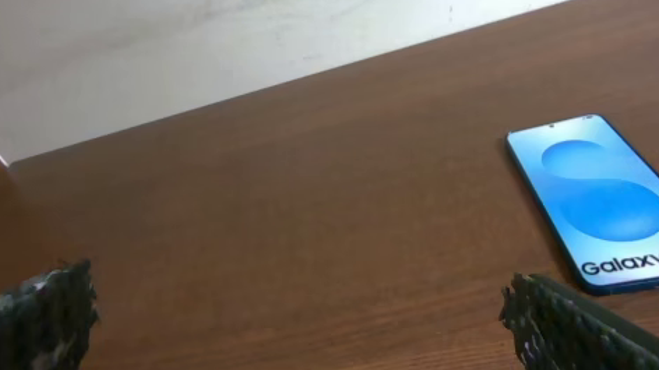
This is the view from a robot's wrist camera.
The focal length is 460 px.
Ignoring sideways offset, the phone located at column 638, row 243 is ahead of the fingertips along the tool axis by 5 inches.
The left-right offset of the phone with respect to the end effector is 7 inches to the right.
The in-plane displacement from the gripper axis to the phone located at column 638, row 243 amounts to 7 inches to the right and 4 inches down.
